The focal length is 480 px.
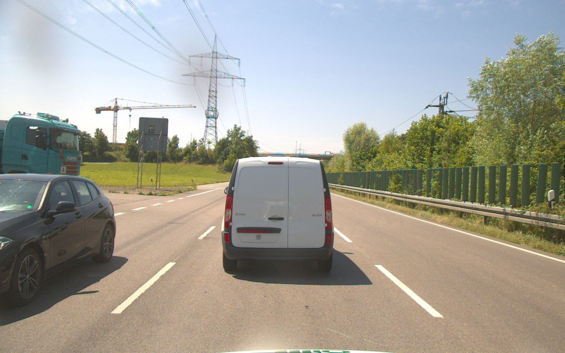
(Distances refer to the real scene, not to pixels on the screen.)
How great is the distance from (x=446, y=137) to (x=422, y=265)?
19.1m

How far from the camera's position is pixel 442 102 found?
152 feet

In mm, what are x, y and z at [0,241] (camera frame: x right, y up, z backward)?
(-3552, -802, -5878)

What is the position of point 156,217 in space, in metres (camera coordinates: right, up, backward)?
(-4.41, -1.43, -16.09)

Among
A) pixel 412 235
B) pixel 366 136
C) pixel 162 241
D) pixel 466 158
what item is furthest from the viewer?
pixel 366 136

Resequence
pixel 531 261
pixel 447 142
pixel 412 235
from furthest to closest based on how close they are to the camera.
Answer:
pixel 447 142, pixel 412 235, pixel 531 261

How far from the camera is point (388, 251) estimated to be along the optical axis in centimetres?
981

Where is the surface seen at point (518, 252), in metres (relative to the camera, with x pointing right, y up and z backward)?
(4.87, -1.58, -10.02)

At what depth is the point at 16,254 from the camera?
231 inches

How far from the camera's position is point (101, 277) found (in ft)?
22.5

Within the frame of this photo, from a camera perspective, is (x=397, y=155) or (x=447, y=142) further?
(x=397, y=155)

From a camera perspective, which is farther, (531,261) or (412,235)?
(412,235)

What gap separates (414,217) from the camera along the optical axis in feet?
61.1

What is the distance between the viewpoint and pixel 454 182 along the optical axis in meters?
18.5

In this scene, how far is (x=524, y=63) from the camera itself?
18.6m

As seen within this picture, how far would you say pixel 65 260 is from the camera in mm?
6482

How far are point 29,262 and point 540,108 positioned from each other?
18.0 metres

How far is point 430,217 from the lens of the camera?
1847 cm

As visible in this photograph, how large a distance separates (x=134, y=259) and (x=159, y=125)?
30.8 m

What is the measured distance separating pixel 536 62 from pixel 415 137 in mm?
12353

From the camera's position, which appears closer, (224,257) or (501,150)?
(224,257)

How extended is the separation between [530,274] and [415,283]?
221cm

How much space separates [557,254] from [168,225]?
9925 millimetres
